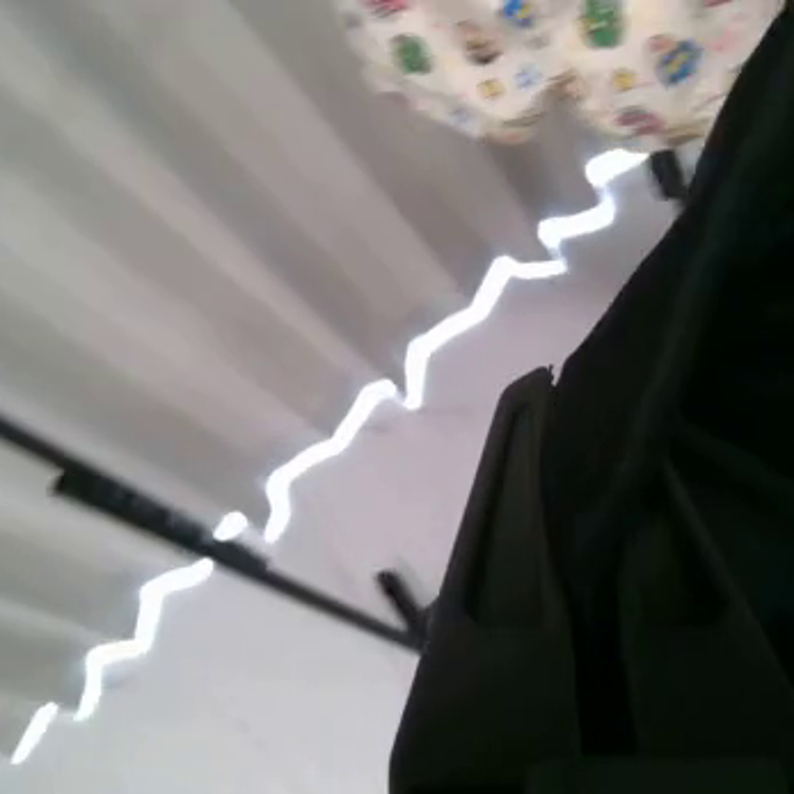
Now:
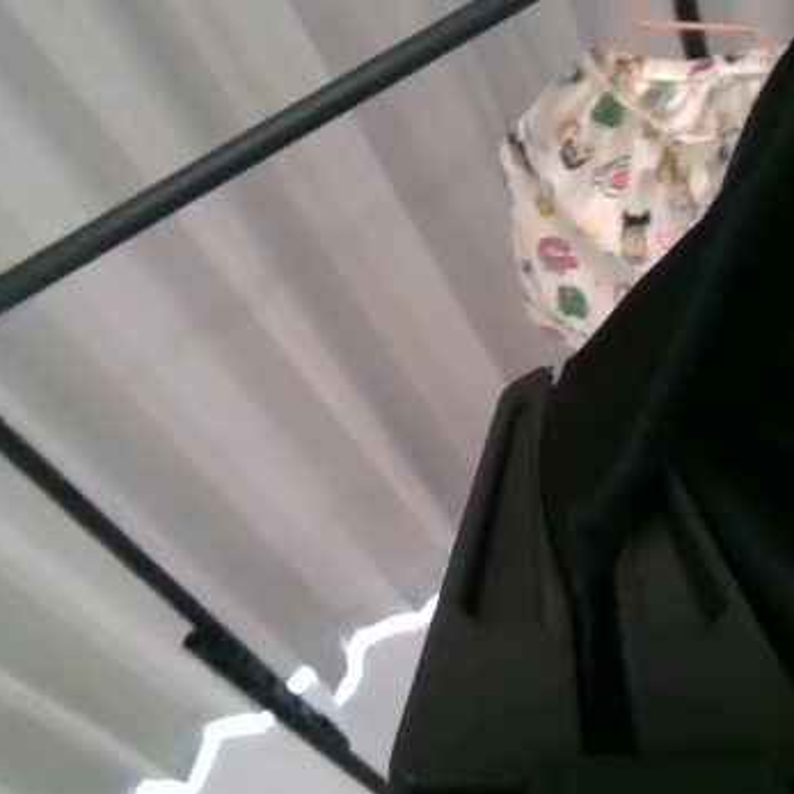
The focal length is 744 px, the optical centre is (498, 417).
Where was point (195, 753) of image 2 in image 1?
[136, 613]
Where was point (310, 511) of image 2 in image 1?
[191, 353]
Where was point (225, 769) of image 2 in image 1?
[173, 621]
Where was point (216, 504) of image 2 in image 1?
[84, 361]
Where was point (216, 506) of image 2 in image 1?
[84, 363]
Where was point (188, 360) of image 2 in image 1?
[0, 201]
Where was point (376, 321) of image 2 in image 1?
[212, 127]
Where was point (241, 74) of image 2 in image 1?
out of view
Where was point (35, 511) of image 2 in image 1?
out of view
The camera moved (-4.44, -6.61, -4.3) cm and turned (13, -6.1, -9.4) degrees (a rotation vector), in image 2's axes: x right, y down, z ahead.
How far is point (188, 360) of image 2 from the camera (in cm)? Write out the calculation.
Match in image 1: (0, 201)
Lens distortion: too large to triangulate
Depth ≈ 119.1 cm
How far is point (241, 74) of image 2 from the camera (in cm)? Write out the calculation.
Match in image 1: out of view, so can't triangulate
Depth ≈ 103.7 cm
